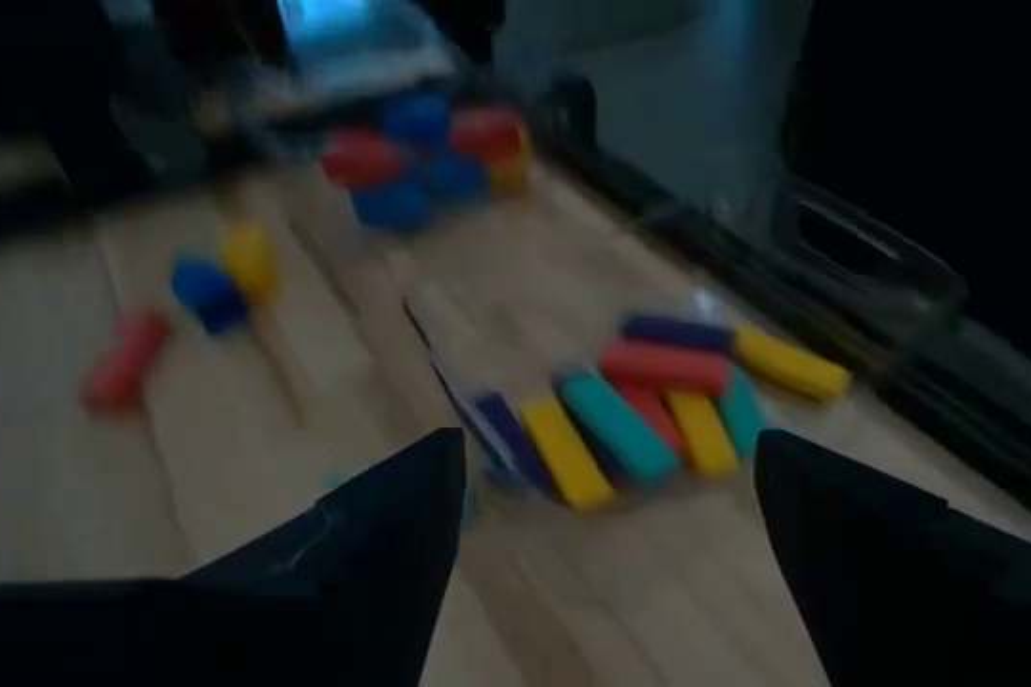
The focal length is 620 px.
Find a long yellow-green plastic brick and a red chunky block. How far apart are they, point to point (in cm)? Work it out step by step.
Long yellow-green plastic brick: at (587, 493), depth ≈ 32.6 cm
Red chunky block: at (655, 365), depth ≈ 37.1 cm
Offset in the image plane ≈ 7.9 cm
Depth offset = 37.1 − 32.6 = 4.5 cm
Total distance = √(offset in the image plane² + depth offset²) = √(7.9² + 4.5²) = 9.1 cm
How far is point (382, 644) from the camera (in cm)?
7.1
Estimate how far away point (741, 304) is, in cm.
45.8
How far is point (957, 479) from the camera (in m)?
0.350
